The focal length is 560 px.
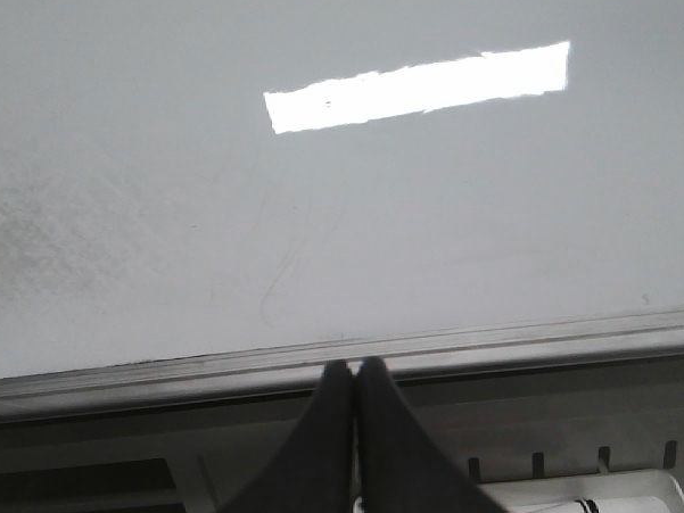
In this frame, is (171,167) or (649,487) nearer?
(171,167)

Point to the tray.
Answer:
[623,491]

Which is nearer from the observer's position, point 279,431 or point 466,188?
point 466,188

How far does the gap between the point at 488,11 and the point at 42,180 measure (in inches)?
10.42

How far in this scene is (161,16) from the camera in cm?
32.9

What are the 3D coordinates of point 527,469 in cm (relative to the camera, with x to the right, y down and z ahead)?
(11.8, 13.5, 35.6)

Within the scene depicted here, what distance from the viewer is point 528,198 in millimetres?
277

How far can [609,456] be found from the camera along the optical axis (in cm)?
34.6

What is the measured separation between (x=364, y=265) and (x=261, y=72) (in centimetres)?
12.6

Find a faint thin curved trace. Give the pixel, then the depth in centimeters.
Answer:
(271, 287), 28.8 centimeters

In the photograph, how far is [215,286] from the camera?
0.961 feet

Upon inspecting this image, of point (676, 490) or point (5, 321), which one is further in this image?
point (676, 490)

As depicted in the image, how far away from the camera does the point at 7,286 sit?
1.017 feet

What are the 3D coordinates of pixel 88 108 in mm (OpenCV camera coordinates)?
(-146, -85, 325)

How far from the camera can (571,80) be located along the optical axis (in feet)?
0.937

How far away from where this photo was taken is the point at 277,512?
6.4 centimetres

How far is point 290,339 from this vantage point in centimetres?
28.1

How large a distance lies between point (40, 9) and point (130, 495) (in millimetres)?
312

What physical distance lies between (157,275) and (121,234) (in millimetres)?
32
